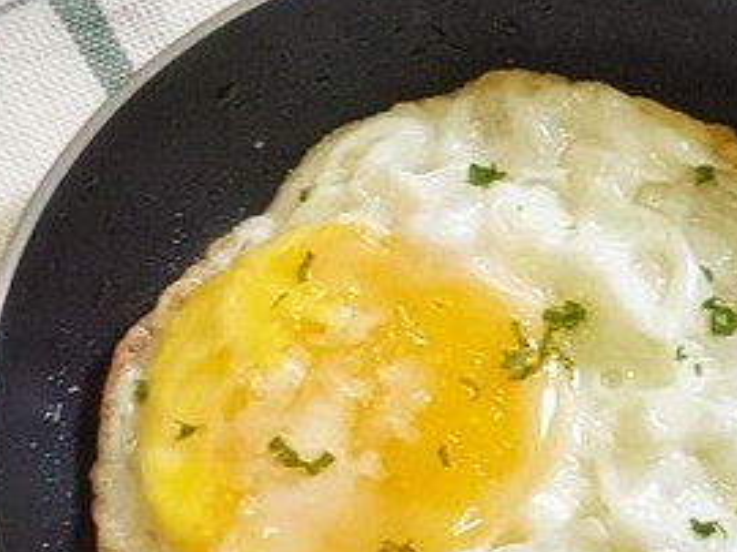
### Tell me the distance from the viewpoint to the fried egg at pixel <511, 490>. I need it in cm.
37.1

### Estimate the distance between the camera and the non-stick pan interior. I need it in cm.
40.3

